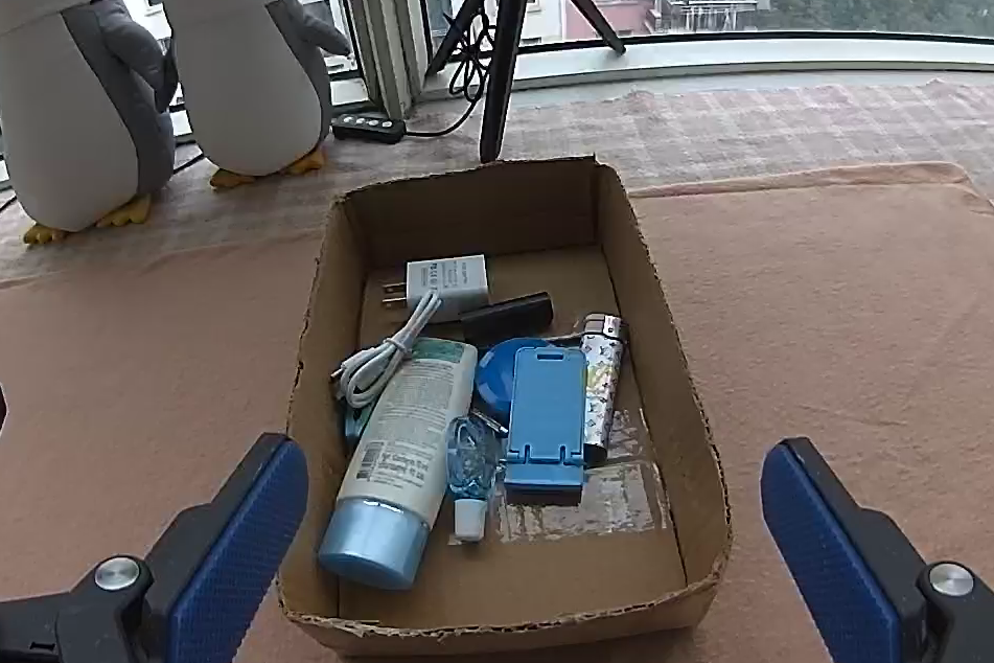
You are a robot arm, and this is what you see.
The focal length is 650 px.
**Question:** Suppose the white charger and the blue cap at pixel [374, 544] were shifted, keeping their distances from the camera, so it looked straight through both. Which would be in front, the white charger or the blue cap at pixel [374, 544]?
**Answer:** The blue cap

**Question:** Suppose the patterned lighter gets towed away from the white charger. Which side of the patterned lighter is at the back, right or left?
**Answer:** Left

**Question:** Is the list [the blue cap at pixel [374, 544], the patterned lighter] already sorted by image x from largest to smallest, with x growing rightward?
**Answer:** No

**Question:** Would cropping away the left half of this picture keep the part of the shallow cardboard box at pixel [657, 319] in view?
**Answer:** Yes

